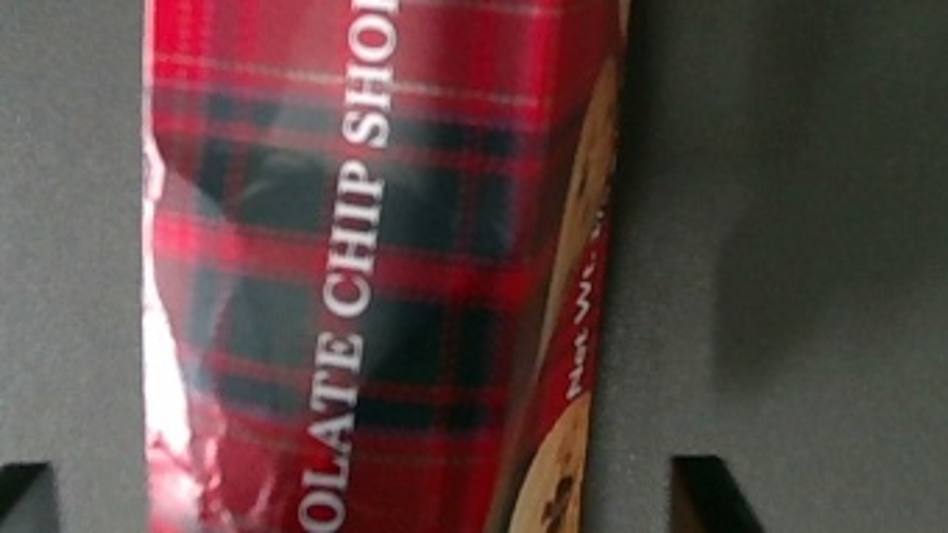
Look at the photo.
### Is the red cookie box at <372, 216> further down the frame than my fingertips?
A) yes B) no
B

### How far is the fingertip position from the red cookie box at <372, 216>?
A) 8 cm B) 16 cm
A

